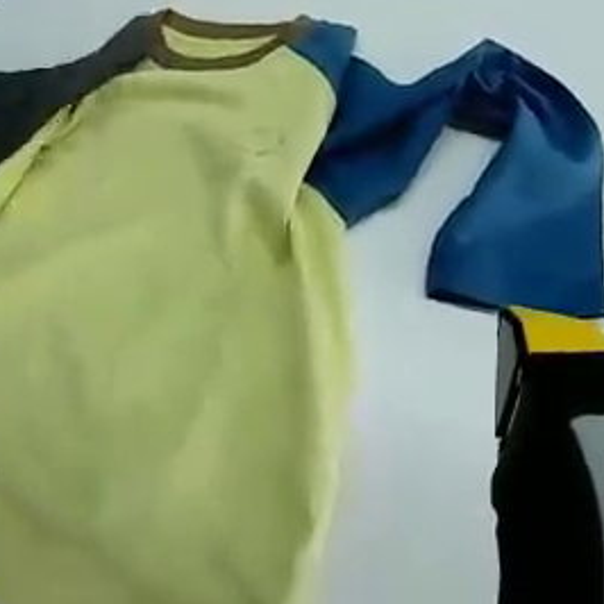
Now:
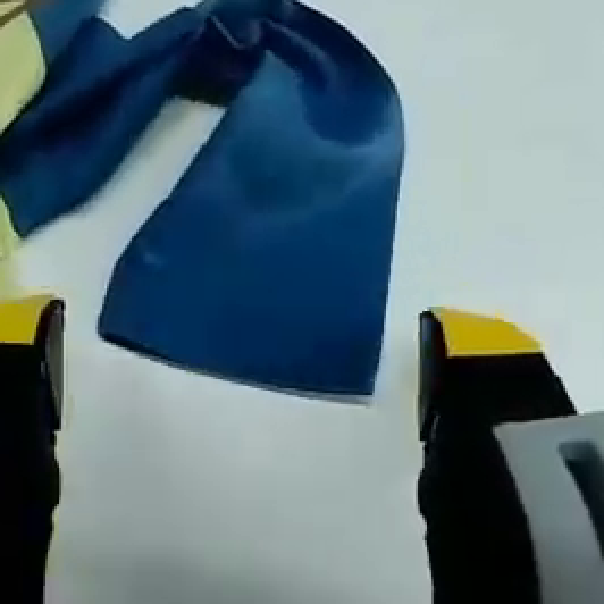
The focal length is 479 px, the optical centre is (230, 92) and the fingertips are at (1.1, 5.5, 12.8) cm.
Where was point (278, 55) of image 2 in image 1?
[522, 99]
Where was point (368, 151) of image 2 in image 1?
[589, 170]
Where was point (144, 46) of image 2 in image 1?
[428, 89]
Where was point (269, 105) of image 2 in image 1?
[530, 135]
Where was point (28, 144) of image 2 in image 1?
[332, 158]
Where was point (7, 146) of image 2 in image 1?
[318, 159]
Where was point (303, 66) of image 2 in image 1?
[534, 107]
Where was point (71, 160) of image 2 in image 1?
[375, 171]
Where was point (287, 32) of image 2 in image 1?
[519, 81]
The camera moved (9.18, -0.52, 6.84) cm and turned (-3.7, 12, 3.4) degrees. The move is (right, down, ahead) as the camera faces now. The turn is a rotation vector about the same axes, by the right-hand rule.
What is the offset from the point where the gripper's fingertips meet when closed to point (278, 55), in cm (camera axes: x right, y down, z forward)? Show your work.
Match in image 1: (522, 99)
Lens distortion: too large to triangulate
Estimated depth ≈ 19.5 cm
Right of the camera = (x − centre x) × depth / focal length = (278 − 230) × 19.5 / 479 = 2.0 cm
Down from the camera = (y − centre y) × depth / focal length = (55 − 92) × 19.5 / 479 = -1.5 cm
Offset = (right, down, depth) − fingertips = (2.0, -1.5, 19.5) − (1.1, 5.5, 12.8) = (0.9, -7.0, 6.7) cm
Between the fingers? no
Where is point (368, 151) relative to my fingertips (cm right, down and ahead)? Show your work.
Match in image 1: (589, 170)
Lens distortion: too large to triangulate
Estimated depth ≈ 16.4 cm
Right of the camera ≈ 4.9 cm
Down from the camera ≈ 2.1 cm
Offset = (right, down, depth) − fingertips = (4.9, 2.1, 16.4) − (1.1, 5.5, 12.8) = (3.8, -3.4, 3.6) cm
Between the fingers? no
